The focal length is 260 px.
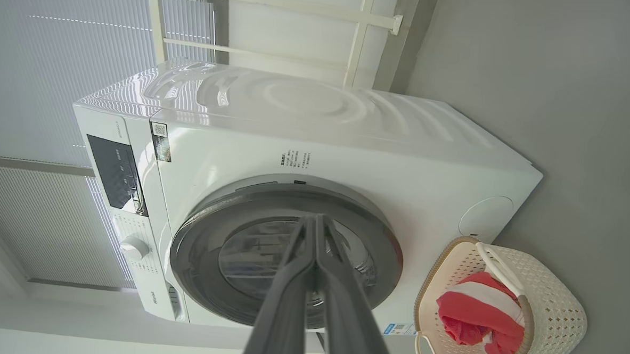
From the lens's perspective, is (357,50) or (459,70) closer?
(459,70)

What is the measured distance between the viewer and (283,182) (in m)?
0.436

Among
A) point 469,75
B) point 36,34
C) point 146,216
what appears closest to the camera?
point 146,216

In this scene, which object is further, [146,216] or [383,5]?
[383,5]

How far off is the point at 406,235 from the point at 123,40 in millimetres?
1439

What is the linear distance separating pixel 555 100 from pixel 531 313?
17.05 inches

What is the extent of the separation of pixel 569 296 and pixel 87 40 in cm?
181.9

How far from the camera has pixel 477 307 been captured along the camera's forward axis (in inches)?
18.68

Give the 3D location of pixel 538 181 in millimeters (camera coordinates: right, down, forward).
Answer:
(423, 8, 500)

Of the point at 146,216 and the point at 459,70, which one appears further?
the point at 459,70

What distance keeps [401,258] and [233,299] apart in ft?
1.216

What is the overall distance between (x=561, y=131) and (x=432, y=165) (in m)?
0.301

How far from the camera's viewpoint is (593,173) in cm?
44.5

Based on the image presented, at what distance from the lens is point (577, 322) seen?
0.376 meters

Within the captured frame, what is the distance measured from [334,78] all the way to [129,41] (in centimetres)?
94.5

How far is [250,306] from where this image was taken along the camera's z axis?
22.76 inches

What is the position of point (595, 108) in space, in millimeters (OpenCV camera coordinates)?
(486, -119, 458)

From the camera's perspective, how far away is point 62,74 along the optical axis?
3.864 ft

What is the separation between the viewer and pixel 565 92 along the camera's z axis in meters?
0.520

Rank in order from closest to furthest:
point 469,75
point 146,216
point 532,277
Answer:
1. point 532,277
2. point 146,216
3. point 469,75

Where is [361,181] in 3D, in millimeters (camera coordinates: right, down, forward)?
(78, 9, 451)

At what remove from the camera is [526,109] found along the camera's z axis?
0.612 m

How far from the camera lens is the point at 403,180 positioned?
0.453 m
